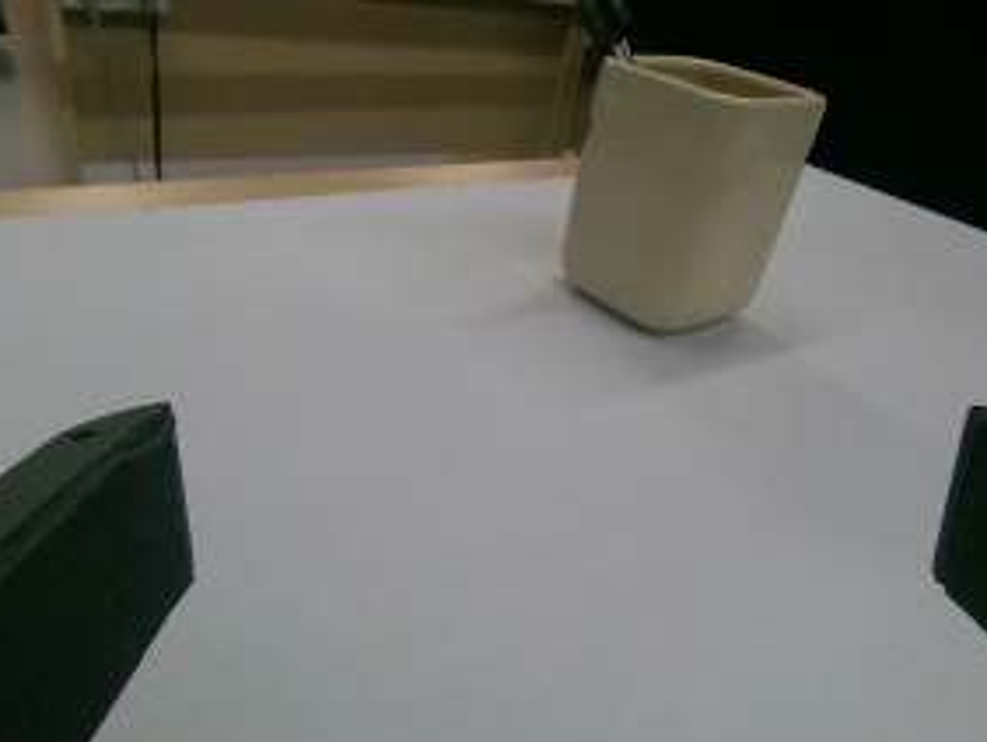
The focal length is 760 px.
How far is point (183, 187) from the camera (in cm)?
49.2
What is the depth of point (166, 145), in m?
1.514
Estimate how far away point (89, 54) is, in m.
1.357
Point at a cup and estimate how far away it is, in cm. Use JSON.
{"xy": [687, 190], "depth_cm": 31.6}
